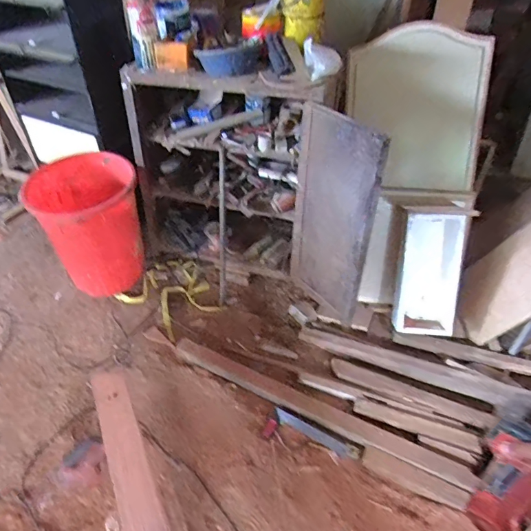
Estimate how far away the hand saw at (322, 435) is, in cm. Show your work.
Edges: (274, 414), (359, 457)
Real size ≈ 35.1 cm
Apparent size = sqrt((359 - 274)^2 + (457 - 414)^2) = 95 px
Focal length ≈ 420 px
Distance from the camera = focal length * real size / apparent size = 420 * 35.1 / 95 = 155.2 cm
